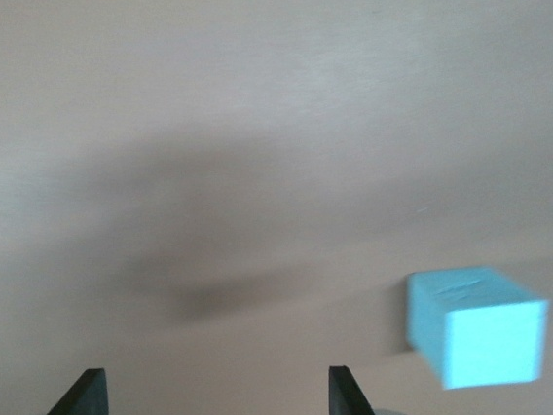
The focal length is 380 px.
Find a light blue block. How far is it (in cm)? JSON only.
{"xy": [476, 324], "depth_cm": 23.4}
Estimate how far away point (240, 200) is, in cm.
27.7
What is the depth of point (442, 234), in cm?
28.2
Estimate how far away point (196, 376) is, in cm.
31.9
